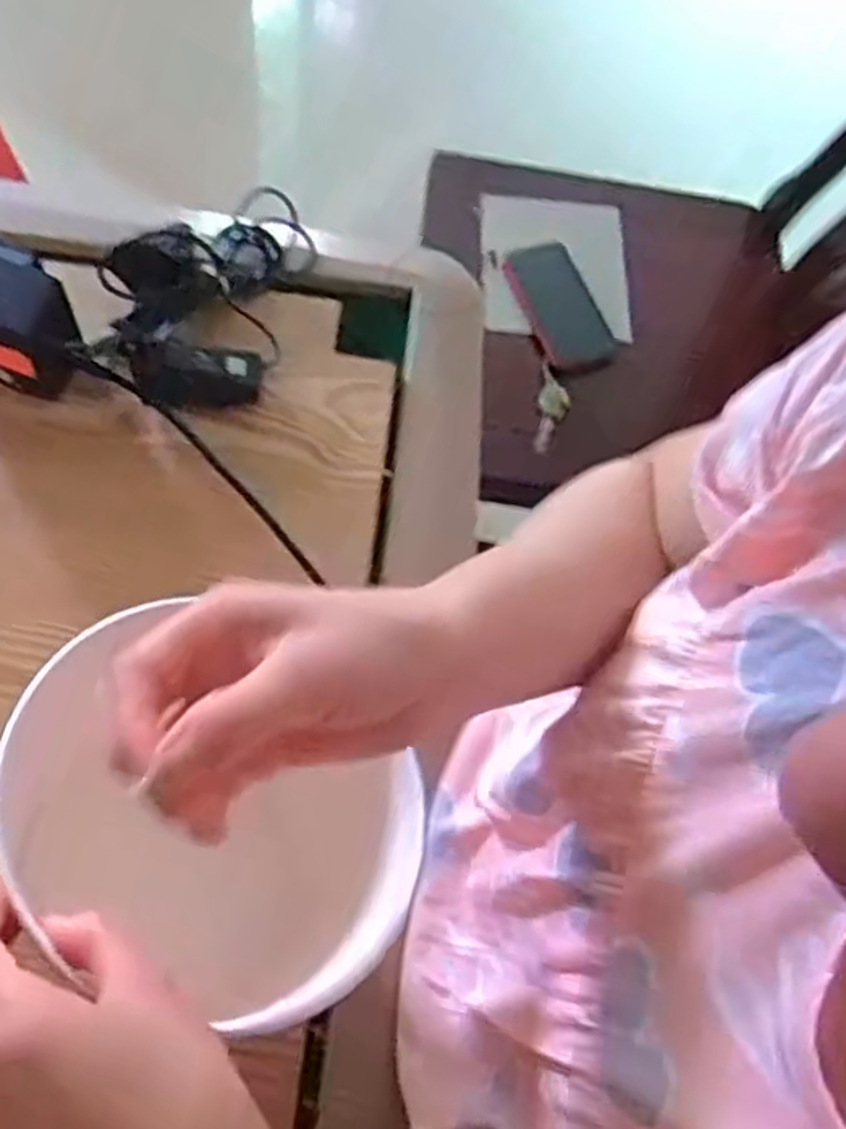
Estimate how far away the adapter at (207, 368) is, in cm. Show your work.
Edges: (129, 363), (262, 388)
Real span across the view: about 8.3 cm
Span in the image = sqrt((262 - 129)^2 + (388 - 363)^2) = 135 px
Focal length: about 920 px
Distance = focal length * real span / span in the image = 920 * 8.3 / 135 = 56.6 cm
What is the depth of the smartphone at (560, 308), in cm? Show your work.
Edges: (523, 247), (593, 371)
Real span across the view: about 15.9 cm
Span in the image = sqrt((593 - 523)^2 + (371 - 247)^2) = 142 px
Distance = focal length * real span / span in the image = 920 * 15.9 / 142 = 103.0 cm
